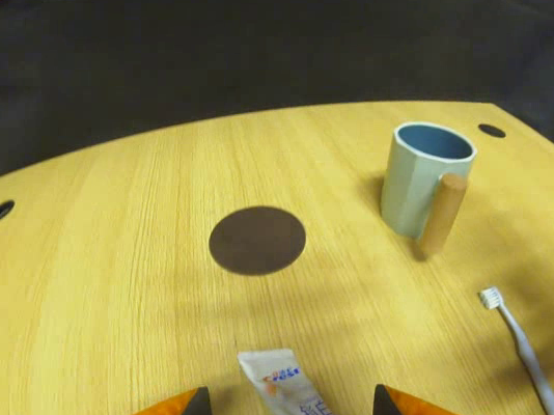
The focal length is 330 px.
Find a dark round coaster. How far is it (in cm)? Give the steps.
Pixel: (255, 242)
Opposite edges: (210, 240), (305, 240)
Size in the image = 305 - 210 = 95 px
Actual size ~ 8.6 cm
Distance = focal length * actual size / size in the image = 330 * 8.6 / 95 = 29.9 cm
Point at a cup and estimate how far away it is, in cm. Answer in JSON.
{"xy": [431, 141], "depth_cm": 27.1}
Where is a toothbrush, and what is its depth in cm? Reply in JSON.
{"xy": [491, 297], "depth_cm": 23.9}
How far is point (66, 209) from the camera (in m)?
0.340
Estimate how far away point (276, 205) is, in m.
0.326
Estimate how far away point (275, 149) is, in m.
0.398
